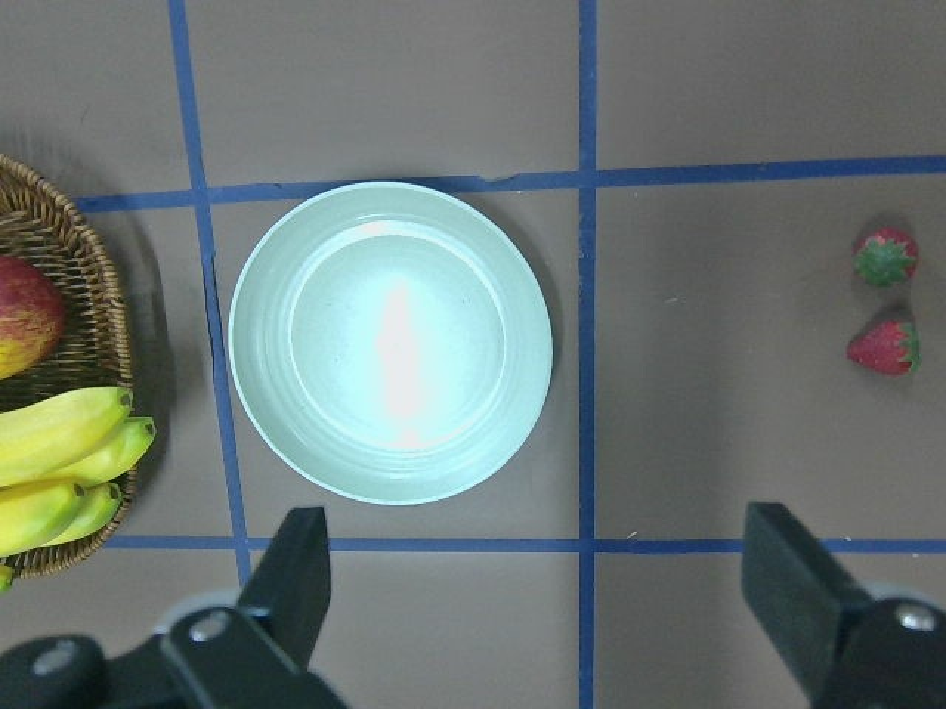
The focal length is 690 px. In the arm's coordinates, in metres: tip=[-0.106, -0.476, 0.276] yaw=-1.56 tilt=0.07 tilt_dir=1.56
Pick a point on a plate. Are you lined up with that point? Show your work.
Plate: pixel (392, 341)
Spot straight below the gripper: (542, 331)
Offset right in the picture ≈ -0.094 m
Offset up in the picture ≈ -0.010 m
Picture right, in the arm's axes = (cos(yaw), sin(yaw)) = (cos(-1.56), sin(-1.56)) = (0.011, -1.000)
Picture up, in the arm's axes = (-sin(yaw), cos(yaw)) = (1.000, 0.011)
Move = offset right × picture right + offset up × picture up = -0.094 × (0.011, -1.000) + (-0.010) × (1.000, 0.011) = (-0.011, 0.094) m
New position = tip + move = (-0.106, -0.476) + (-0.011, 0.094) = (-0.117, -0.382) m
Length of the move = √((-0.011)² + 0.094²) = 0.095 m
Lined up (within 0.02 m)? 0.095 ≥ 0.02, so no
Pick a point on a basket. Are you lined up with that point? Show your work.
Basket: pixel (86, 294)
Spot straight below the gripper: (542, 331)
Offset right in the picture ≈ -0.289 m
Offset up in the picture ≈ 0.022 m
Picture right, in the arm's axes = (cos(yaw), sin(yaw)) = (cos(-1.56), sin(-1.56)) = (0.011, -1.000)
Picture up, in the arm's axes = (-sin(yaw), cos(yaw)) = (1.000, 0.011)
Move = offset right × picture right + offset up × picture up = -0.289 × (0.011, -1.000) + 0.022 × (1.000, 0.011) = (0.019, 0.289) m
New position = tip + move = (-0.106, -0.476) + (0.019, 0.289) = (-0.087, -0.187) m
Length of the move = √(0.019² + 0.289²) = 0.290 m
Lined up (within 0.02 m)? 0.290 ≥ 0.02, so no
